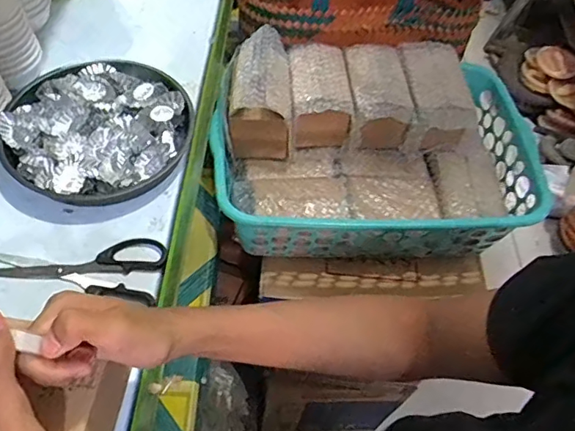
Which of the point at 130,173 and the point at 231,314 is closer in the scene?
the point at 231,314

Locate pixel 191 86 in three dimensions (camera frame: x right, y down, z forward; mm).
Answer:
(-128, -171, 663)

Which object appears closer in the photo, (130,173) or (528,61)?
(130,173)

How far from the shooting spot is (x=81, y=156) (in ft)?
1.787

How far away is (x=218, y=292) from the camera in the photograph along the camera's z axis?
39.35 inches

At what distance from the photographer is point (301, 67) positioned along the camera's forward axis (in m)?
0.746

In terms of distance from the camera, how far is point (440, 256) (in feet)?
2.588

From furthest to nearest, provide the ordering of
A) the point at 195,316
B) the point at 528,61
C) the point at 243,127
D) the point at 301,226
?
the point at 528,61 → the point at 243,127 → the point at 301,226 → the point at 195,316

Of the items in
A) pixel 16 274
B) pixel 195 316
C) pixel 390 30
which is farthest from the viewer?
pixel 390 30

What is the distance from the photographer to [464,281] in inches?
30.71

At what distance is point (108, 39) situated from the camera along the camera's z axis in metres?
0.747

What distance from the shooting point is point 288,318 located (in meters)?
0.399

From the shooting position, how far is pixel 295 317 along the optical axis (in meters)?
0.402

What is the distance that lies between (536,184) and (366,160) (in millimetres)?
235

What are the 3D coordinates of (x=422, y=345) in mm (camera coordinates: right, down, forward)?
(109, 106, 418)

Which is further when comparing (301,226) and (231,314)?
(301,226)

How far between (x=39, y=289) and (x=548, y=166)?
1.817m

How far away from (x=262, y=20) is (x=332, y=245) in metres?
0.372

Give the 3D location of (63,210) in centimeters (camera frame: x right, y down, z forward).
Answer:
(-24.4, -0.5, 53.9)

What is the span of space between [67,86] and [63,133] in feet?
0.273

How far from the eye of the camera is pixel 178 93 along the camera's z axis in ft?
1.982

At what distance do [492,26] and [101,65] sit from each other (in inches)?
93.17

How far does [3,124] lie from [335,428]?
3.848 feet
